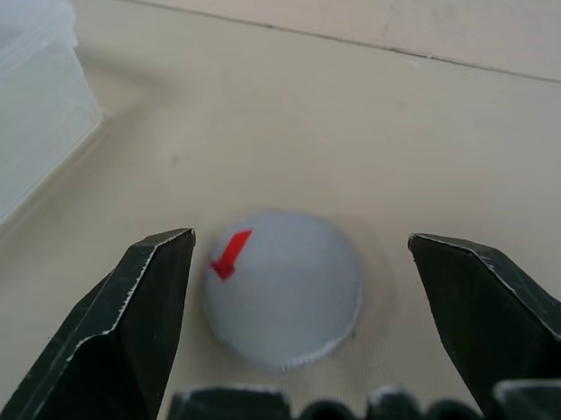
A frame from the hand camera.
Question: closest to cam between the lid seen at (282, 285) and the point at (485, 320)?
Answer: It looks like the point at (485, 320) is nearer.

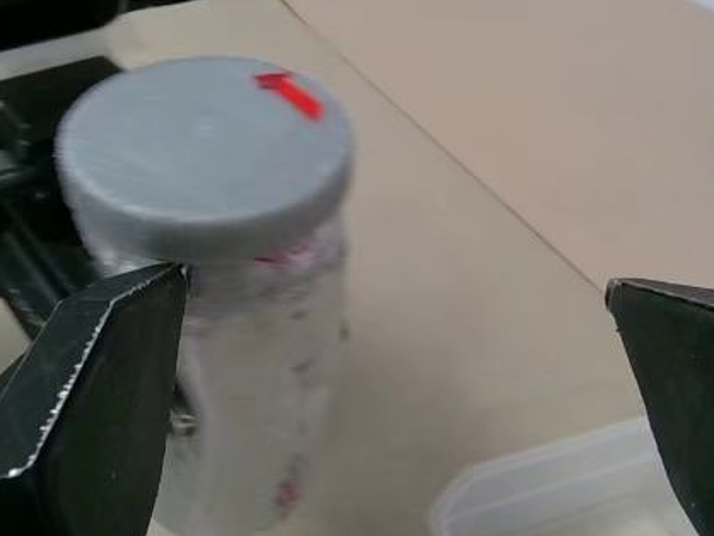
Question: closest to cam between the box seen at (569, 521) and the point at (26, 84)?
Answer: It looks like the point at (26, 84) is nearer.

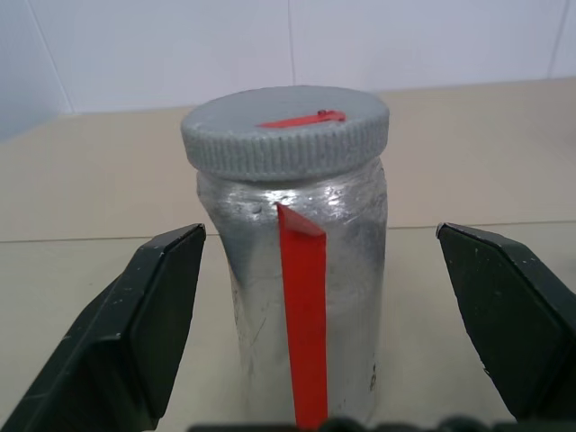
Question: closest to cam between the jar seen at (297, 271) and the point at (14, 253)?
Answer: It looks like the jar seen at (297, 271) is nearer.

